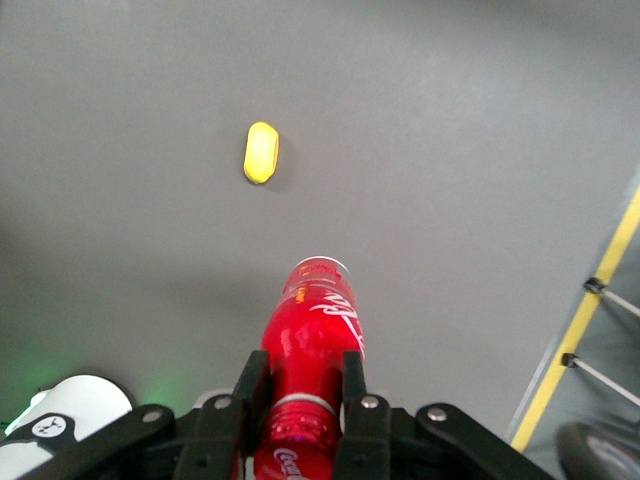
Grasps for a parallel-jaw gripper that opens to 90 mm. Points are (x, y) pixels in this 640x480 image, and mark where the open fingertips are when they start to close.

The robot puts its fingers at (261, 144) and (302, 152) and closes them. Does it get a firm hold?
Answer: No

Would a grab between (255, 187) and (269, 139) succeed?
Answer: No

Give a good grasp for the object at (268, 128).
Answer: [[243, 150], [284, 157]]

